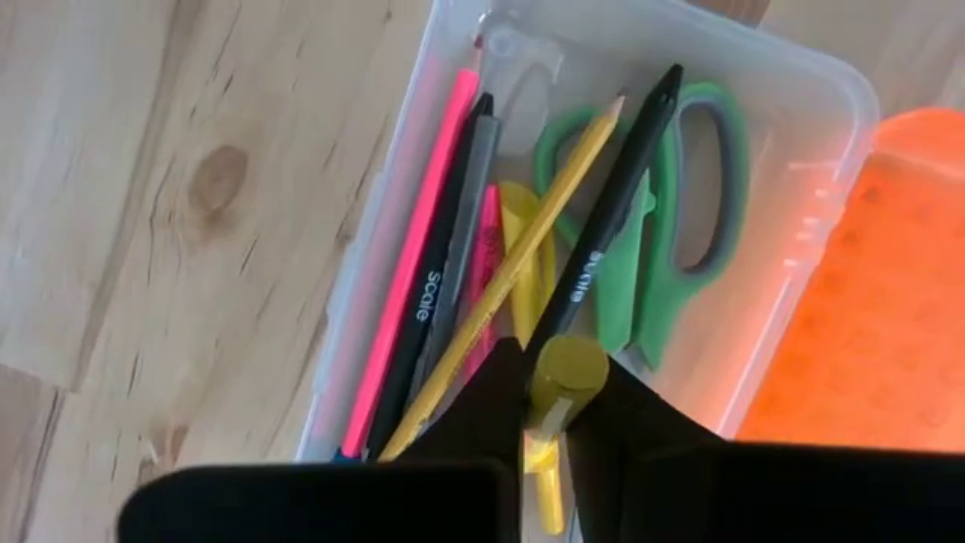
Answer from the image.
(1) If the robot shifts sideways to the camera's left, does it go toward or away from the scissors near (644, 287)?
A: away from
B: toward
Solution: A: away from
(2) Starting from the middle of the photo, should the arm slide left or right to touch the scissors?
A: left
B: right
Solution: B: right
